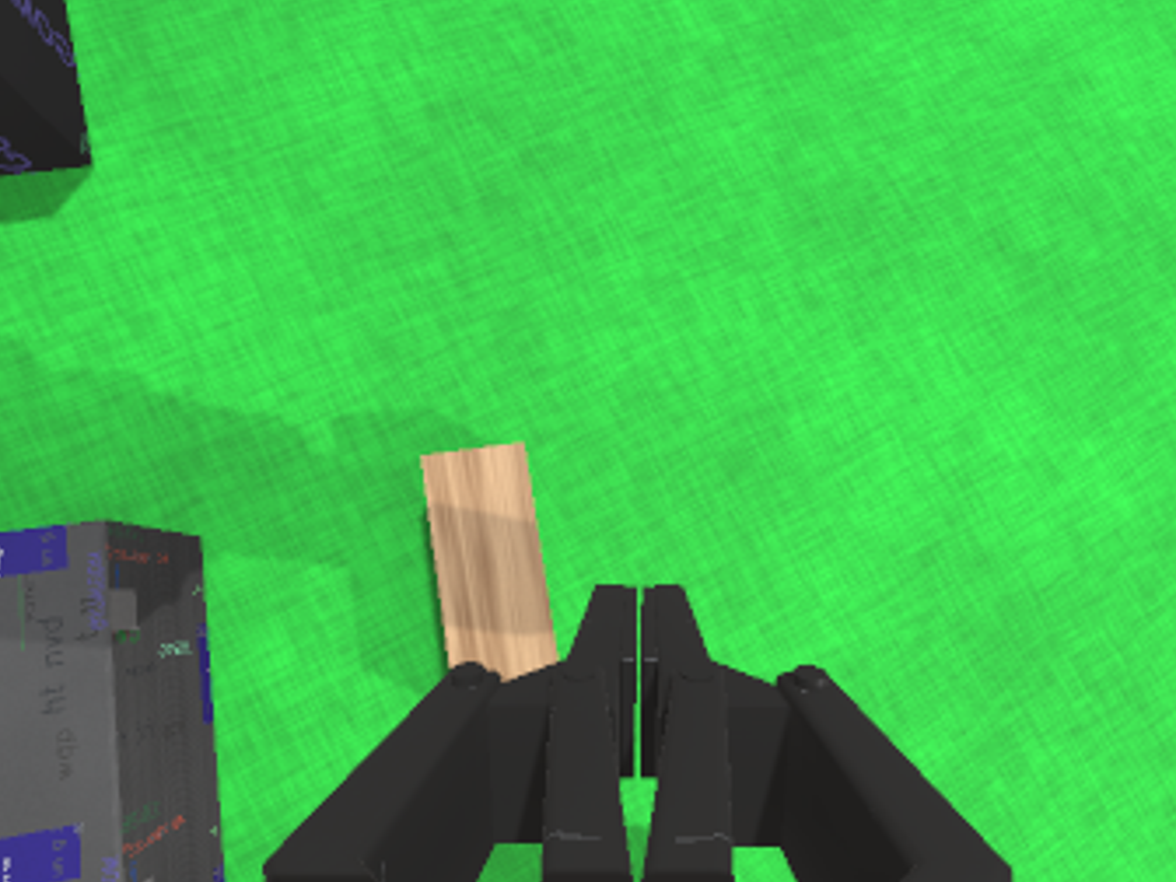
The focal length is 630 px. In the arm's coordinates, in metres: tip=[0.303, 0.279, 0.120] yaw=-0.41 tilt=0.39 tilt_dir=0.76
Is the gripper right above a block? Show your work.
Block: pixel (488, 558)
Where the gripper would land: (613, 624)
Error right in the picture ≈ -0.033 m
Error up in the picture ≈ 0.016 m
Picture right, in the arm's axes = (cos(yaw), sin(yaw)) = (cos(-0.41), sin(-0.41)) = (0.917, -0.399)
Picture up, in the arm's axes = (-sin(yaw), cos(yaw)) = (0.399, 0.917)
Move = error right * picture right + error up * picture up = -0.033 * (0.917, -0.399) + 0.016 * (0.399, 0.917) = (-0.024, 0.028) m
Target = tip + move = (0.303, 0.279) + (-0.024, 0.028) = (0.279, 0.307) m
Distance to move = sqrt((-0.024)^2 + 0.028^2) = 0.037 m
Lined up (within 0.02 m)? 0.037 >= 0.02, so no
